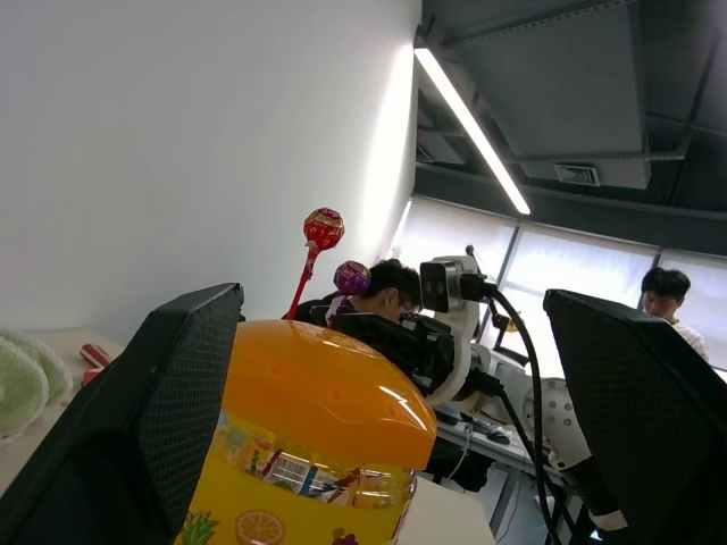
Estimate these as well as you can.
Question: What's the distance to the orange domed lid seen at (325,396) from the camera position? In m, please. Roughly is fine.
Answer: 0.22

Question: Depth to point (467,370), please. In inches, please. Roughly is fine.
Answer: 14

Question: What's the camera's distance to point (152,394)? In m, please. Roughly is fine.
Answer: 0.06

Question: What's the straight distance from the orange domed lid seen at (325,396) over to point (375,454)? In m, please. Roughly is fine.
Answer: 0.04

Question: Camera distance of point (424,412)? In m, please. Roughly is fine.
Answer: 0.24

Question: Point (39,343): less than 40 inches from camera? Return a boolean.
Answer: True

